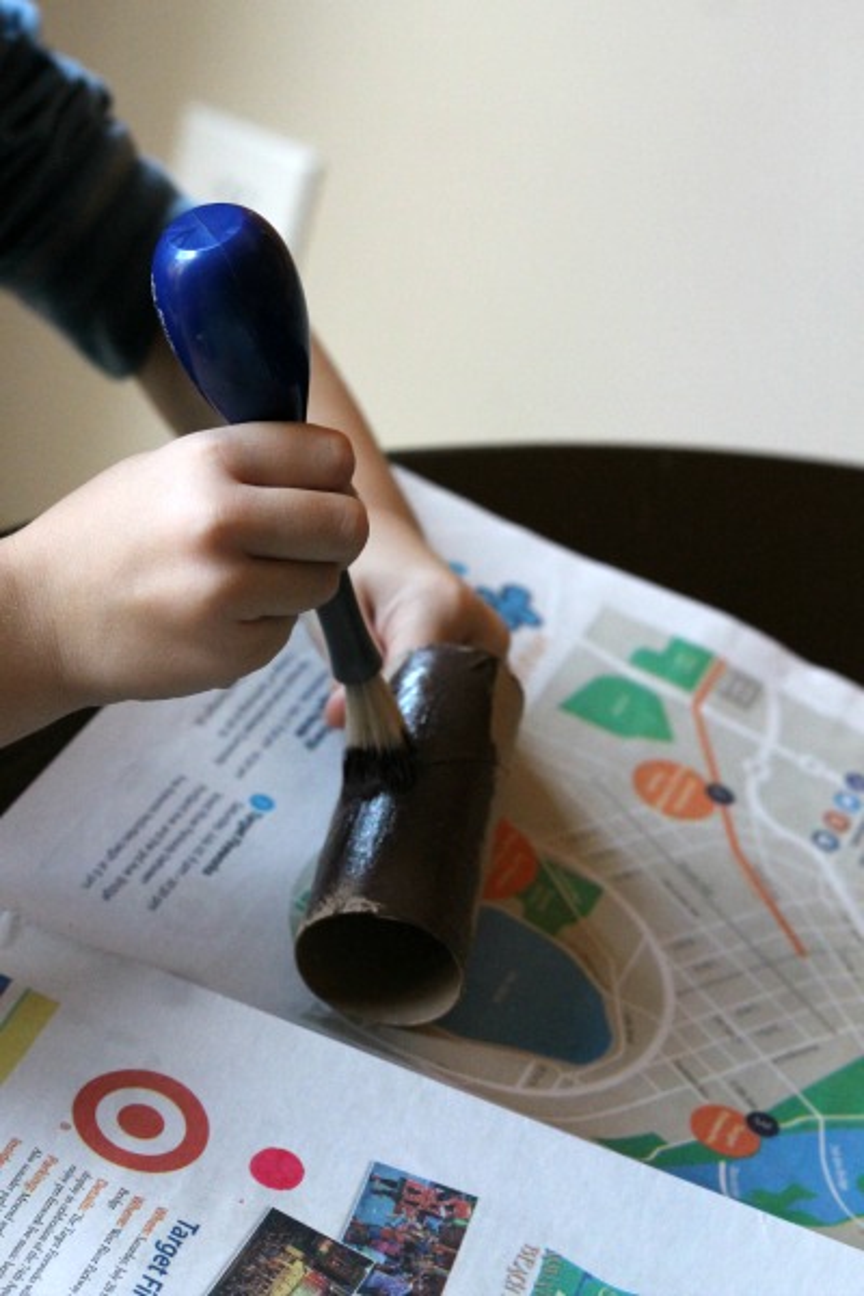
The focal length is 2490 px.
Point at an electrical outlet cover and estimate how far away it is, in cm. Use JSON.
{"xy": [249, 169], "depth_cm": 123.5}
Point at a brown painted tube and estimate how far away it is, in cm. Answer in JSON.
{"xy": [415, 847], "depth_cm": 59.8}
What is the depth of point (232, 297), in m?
0.527
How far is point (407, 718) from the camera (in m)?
0.628
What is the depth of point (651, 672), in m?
0.740
